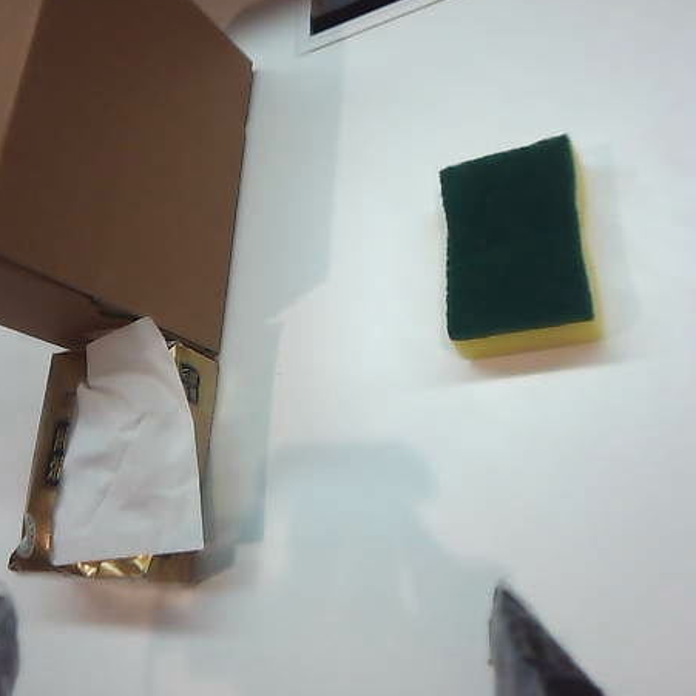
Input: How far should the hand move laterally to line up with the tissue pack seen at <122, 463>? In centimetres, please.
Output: 10.7 to the left
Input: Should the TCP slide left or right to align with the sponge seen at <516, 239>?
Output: right
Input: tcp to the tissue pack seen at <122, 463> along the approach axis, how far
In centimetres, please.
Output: 22.8
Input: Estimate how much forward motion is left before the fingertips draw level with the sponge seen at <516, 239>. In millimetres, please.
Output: 263
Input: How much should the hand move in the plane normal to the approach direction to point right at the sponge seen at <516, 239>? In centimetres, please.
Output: 10.1 to the right, then 6.7 down
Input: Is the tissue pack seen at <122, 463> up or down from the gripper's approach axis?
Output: down
